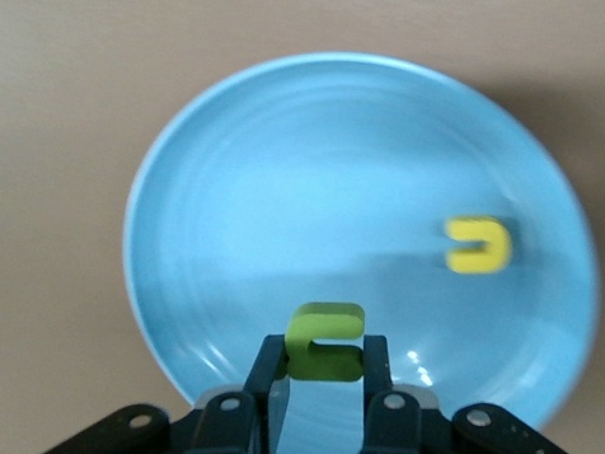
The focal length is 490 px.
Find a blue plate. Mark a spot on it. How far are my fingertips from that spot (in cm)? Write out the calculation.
Where the fingertips would meet: pixel (323, 363), depth ≈ 16.4 cm
Blue plate: pixel (309, 178), depth ≈ 21.4 cm
Forward = object depth - fingertip depth = 21.4 - 16.4 = 5.0 cm
Right of the fingertips ≈ -0.9 cm
Down from the fingertips ≈ -6.2 cm
Distance = sqrt(forward^2 + right^2 + down^2) = sqrt(5.0^2 + (-0.9)^2 + (-6.2)^2) = 8.0 cm
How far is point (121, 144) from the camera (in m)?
0.231
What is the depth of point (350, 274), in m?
0.223
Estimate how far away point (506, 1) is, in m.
0.185
